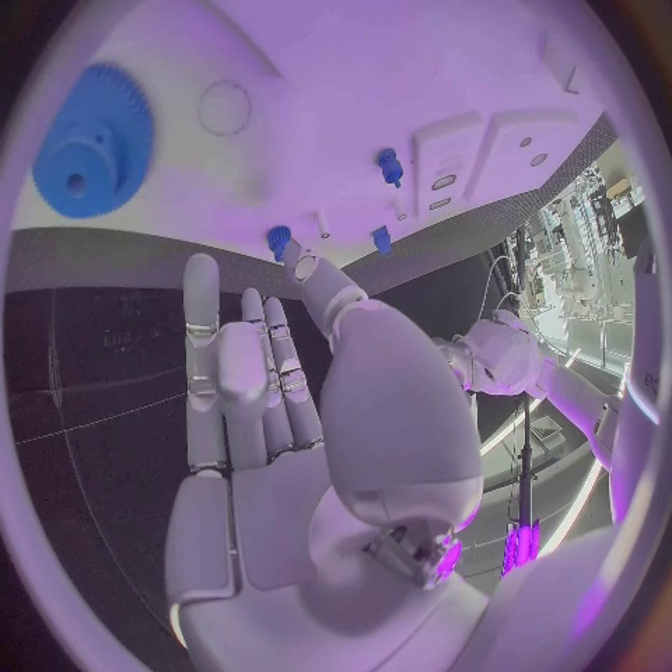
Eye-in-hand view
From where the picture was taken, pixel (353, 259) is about 303 millimetres away.
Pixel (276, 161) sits 90 millimetres from the camera.
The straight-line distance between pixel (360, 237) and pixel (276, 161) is 154 millimetres.
